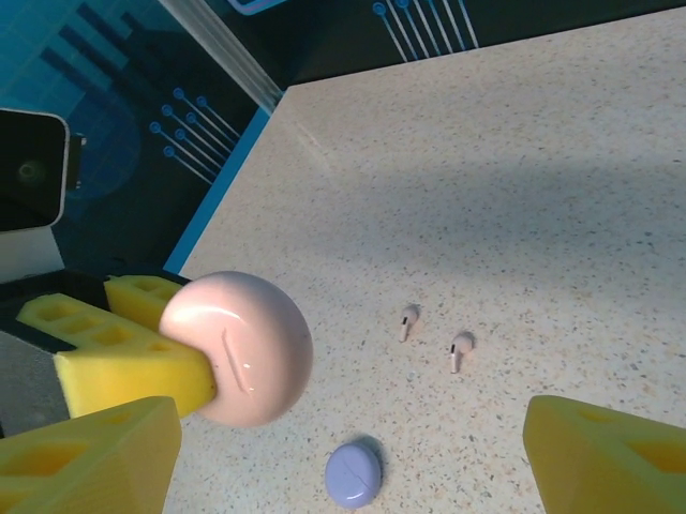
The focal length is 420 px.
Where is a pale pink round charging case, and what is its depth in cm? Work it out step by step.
Position in the image: (232, 315)
Endpoints: (207, 275), (276, 416)
Apparent size = sqrt((276 - 207)**2 + (416 - 275)**2) = 157 px
Actual size ~ 4.5 cm
Depth = focal length * actual size / apparent size = 420 * 4.5 / 157 = 12.0 cm
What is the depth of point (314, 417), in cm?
40.6
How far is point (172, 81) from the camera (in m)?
0.70
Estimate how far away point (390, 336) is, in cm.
40.2
